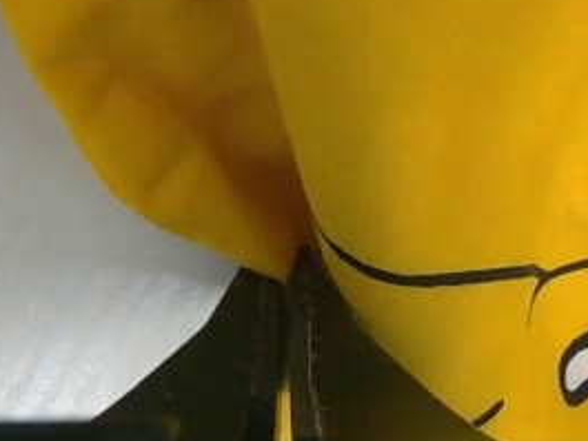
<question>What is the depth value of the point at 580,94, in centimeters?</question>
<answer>Around 13.7 centimeters.</answer>
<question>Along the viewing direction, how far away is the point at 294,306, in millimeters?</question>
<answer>117 millimeters or so.</answer>
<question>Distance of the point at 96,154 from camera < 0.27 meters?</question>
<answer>Yes</answer>
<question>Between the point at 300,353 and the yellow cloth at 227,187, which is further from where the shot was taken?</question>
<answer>The yellow cloth at 227,187, it's more distant.</answer>
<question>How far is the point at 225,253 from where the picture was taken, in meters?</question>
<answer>Its depth is about 0.138 meters.</answer>
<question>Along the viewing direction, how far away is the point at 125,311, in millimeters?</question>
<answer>About 142 millimeters.</answer>
